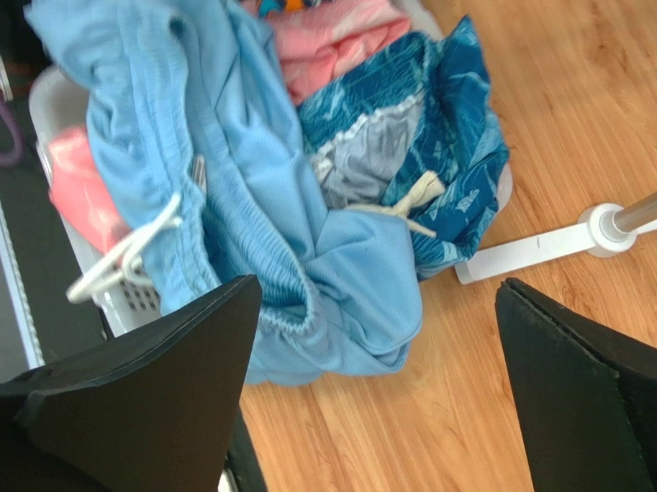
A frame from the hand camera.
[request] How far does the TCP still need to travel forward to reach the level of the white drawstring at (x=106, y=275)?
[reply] About 10.7 cm, forward only.
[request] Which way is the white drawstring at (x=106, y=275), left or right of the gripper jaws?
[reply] The white drawstring at (x=106, y=275)? left.
